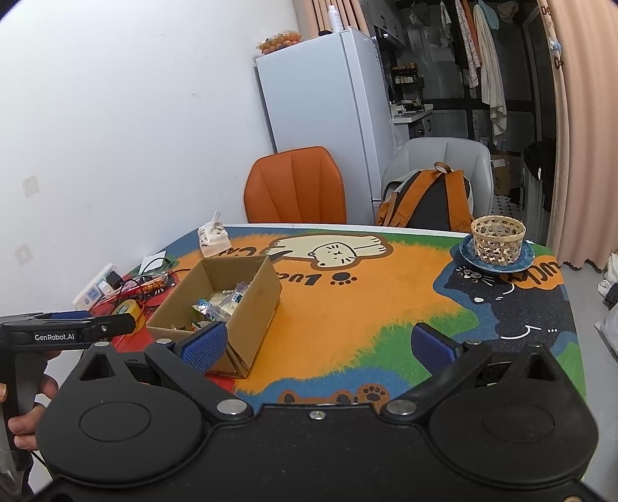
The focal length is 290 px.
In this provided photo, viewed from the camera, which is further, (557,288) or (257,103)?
(257,103)

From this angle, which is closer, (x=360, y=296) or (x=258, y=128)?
(x=360, y=296)

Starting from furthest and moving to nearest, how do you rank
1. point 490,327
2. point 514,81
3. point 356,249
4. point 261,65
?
1. point 514,81
2. point 261,65
3. point 356,249
4. point 490,327

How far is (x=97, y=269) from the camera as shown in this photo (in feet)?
2.435

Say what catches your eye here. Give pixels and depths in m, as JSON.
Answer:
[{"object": "blue plate", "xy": [527, 259], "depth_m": 0.439}, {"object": "small woven basket", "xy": [498, 239], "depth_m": 0.428}]

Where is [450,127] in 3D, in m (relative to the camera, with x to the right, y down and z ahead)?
(1.478, -1.415, 2.749)

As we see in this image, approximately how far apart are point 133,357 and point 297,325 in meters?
0.409

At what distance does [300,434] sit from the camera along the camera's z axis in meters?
0.049

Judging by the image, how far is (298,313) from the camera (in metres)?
0.502

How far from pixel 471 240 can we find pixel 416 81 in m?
2.801

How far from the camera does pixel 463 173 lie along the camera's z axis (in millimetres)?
885

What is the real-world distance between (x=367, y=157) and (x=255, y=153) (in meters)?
0.540

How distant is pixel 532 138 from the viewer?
2316 millimetres

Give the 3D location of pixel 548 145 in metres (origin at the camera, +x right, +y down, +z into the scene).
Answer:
(1.380, -0.652, 1.218)

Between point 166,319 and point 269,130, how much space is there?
1.233 meters

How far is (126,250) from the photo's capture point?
0.837 m

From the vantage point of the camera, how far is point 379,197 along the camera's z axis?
1.325m

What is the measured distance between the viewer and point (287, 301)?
543 millimetres
